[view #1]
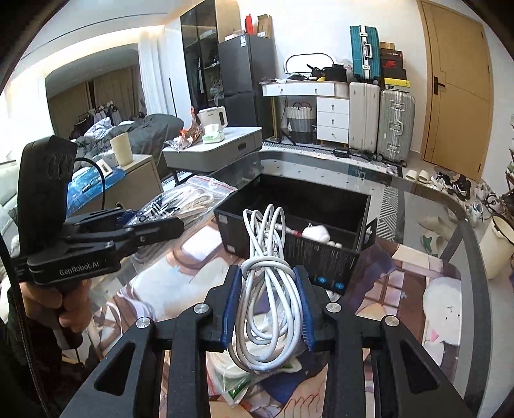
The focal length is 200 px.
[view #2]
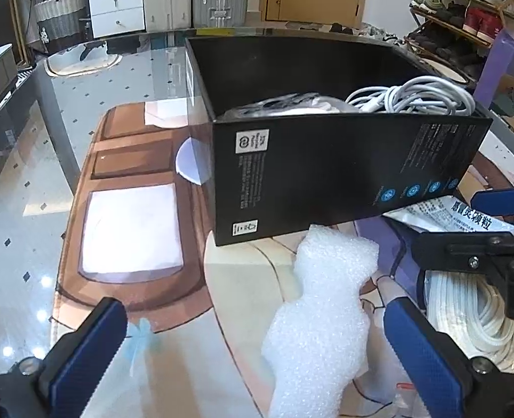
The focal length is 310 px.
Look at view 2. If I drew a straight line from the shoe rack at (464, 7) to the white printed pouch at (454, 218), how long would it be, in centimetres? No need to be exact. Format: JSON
{"answer_cm": 180}
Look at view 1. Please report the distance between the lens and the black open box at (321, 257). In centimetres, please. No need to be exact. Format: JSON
{"answer_cm": 19}
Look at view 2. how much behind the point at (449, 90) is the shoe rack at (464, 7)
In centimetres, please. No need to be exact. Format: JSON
{"answer_cm": 99}
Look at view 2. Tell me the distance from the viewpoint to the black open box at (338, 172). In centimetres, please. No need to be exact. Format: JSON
{"answer_cm": 15}
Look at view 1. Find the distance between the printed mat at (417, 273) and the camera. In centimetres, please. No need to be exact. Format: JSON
{"answer_cm": 21}
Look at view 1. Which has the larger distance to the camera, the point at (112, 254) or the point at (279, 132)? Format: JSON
{"answer": "point at (279, 132)"}
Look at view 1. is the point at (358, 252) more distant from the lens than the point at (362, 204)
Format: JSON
{"answer": false}
